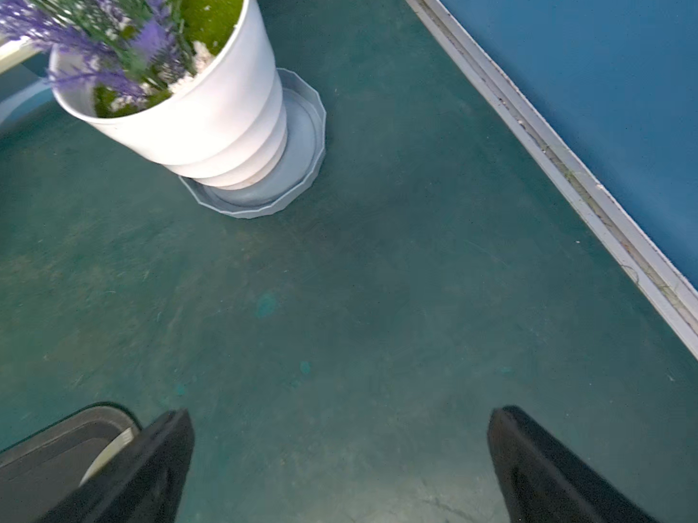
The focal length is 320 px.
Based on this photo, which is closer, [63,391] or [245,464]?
[245,464]

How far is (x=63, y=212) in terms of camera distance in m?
0.301

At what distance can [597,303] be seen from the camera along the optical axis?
0.235 metres

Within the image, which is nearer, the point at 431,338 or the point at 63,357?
the point at 431,338

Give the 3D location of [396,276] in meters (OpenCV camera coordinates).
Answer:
(0.036, 0.011, 0.253)

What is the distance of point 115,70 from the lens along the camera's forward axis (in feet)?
0.575

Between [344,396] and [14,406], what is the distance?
27.4cm

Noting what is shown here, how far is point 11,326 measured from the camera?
0.895 feet

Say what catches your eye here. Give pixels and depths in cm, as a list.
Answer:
- white flowerpot [217,112]: 18.1 cm

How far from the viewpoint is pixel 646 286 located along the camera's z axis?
0.772 feet

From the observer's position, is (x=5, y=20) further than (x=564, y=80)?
No

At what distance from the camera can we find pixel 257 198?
0.896 ft

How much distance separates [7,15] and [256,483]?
0.948 feet

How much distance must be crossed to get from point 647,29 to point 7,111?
579mm

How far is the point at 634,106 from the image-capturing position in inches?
8.91

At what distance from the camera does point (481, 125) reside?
0.282 m

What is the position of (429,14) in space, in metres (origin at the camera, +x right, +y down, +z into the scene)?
(0.082, -0.239, 0.335)

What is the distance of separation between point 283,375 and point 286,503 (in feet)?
0.250
